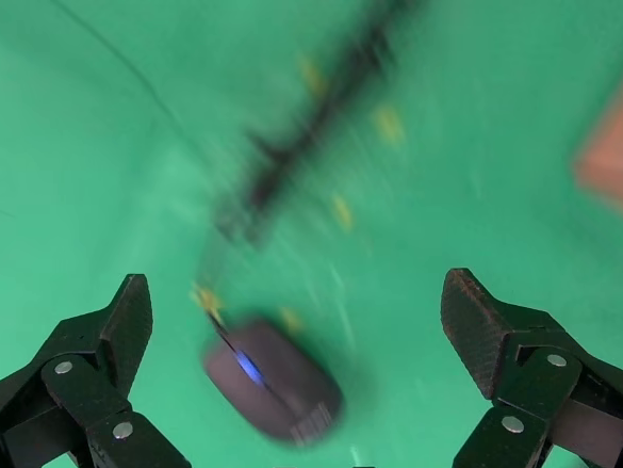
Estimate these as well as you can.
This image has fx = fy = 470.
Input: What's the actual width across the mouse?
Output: 6.3 centimetres.
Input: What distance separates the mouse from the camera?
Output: 31.9 centimetres.
